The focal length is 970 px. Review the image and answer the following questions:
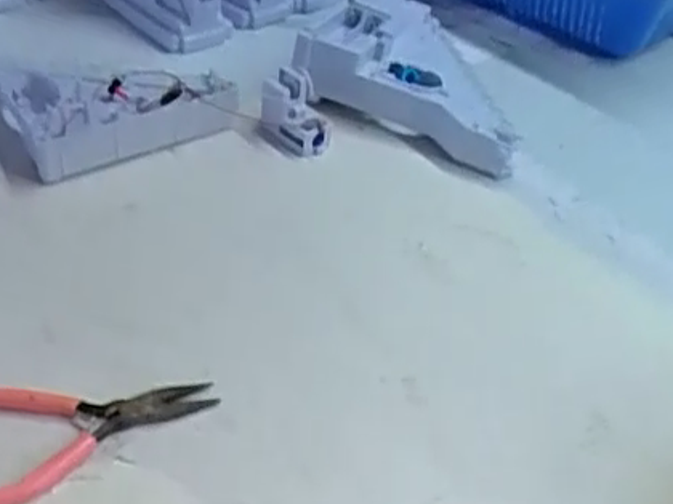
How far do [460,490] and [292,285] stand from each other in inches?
5.77

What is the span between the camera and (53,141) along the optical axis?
54.5cm

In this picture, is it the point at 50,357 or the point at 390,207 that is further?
the point at 390,207

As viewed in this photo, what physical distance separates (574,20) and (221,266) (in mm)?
386

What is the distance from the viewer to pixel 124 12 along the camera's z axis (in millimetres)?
713

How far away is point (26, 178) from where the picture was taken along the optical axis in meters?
0.558

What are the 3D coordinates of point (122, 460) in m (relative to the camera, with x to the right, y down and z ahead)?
(-0.093, 0.090, 0.413)

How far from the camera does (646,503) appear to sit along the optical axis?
1.412ft

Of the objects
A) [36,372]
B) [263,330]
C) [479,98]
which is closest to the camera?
[36,372]

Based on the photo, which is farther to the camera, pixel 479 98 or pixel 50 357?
pixel 479 98

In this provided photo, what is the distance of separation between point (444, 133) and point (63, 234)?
0.245 metres

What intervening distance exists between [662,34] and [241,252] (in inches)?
16.37

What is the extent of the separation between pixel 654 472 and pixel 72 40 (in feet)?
1.554

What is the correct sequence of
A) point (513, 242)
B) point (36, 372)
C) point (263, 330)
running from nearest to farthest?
point (36, 372) < point (263, 330) < point (513, 242)

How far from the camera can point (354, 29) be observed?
652mm

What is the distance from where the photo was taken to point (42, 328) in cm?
46.2

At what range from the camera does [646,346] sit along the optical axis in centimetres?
50.3

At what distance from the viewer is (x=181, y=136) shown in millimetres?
585

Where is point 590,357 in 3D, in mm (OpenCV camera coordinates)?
(128, 53, 496)

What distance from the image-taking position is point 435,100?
0.616 m

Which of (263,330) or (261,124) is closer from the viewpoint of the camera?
(263,330)

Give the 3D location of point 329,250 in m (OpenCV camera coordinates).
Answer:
(-0.004, -0.001, 0.538)

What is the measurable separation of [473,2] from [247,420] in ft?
1.621
